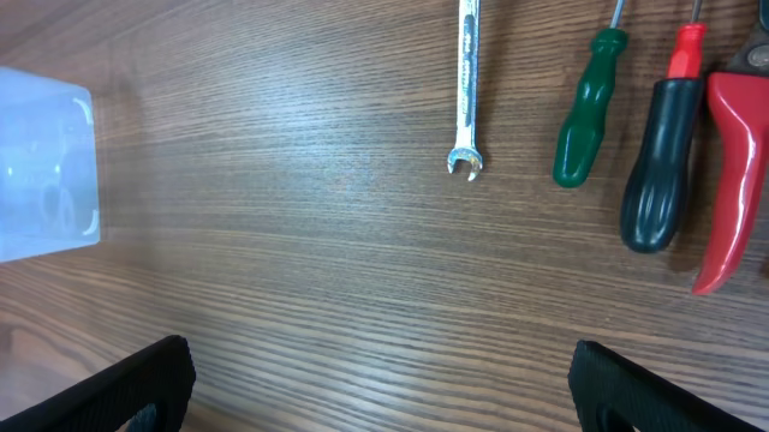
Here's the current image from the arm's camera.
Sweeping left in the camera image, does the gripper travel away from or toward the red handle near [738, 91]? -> Away from
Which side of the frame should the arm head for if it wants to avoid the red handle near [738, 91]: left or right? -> Left
